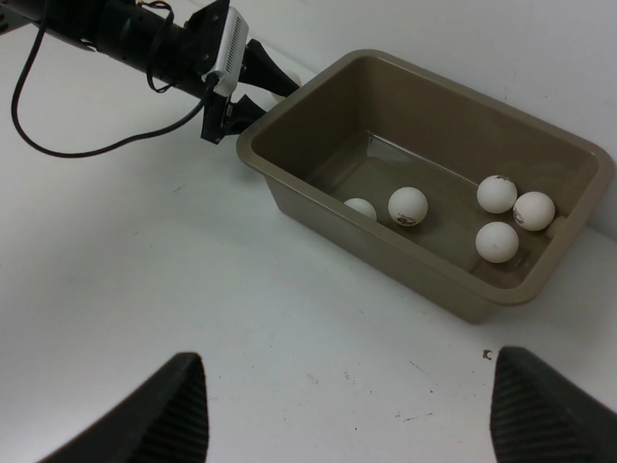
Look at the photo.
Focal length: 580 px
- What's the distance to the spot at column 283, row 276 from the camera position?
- I'd say 57.2 centimeters.
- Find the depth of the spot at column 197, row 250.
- Close to 59.6 centimeters.
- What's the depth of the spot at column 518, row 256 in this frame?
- 57.7 centimeters from the camera.
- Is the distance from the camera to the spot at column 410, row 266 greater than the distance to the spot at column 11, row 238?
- no
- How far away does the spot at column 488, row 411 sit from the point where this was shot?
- 47.6 centimeters or so.
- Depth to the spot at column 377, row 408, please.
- The spot at column 377, row 408 sits about 47.9 centimeters away.
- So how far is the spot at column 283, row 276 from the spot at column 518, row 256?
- That's roughly 23.6 centimeters.
